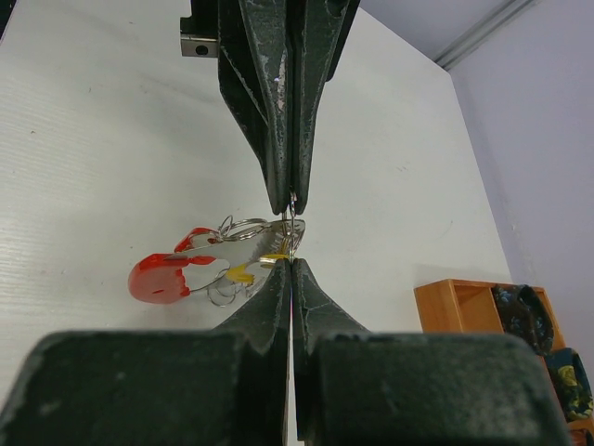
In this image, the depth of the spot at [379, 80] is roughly 57.6 cm.
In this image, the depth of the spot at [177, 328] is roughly 25.5 cm.
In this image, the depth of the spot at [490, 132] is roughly 69.9 cm.
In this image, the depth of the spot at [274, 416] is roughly 6.2 cm.
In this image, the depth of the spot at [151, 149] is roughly 29.4 cm.
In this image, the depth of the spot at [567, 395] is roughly 43.8 cm.
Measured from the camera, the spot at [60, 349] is 3.3 cm away.
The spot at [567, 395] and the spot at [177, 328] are 47.3 cm apart.
